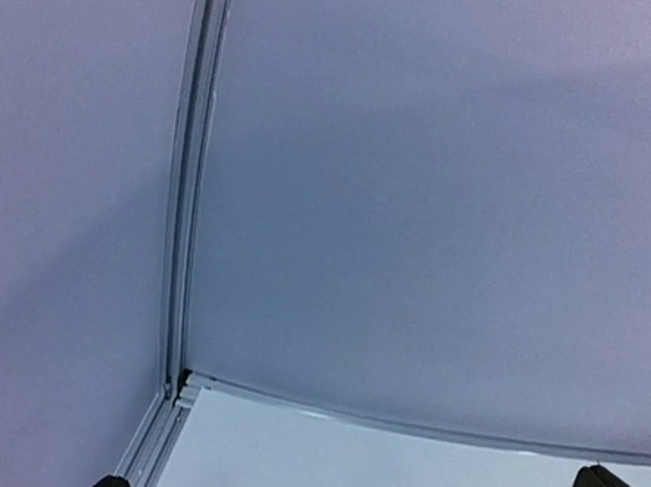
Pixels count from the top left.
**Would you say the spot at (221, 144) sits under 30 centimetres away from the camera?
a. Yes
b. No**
b

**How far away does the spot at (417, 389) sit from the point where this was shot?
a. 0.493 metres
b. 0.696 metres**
b

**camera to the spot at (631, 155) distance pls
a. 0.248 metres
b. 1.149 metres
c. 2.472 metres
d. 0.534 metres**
d

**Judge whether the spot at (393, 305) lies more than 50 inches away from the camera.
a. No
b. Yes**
a

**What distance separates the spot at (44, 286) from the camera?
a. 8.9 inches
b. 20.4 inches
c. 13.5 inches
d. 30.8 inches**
c

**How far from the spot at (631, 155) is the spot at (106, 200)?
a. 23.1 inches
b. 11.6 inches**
a

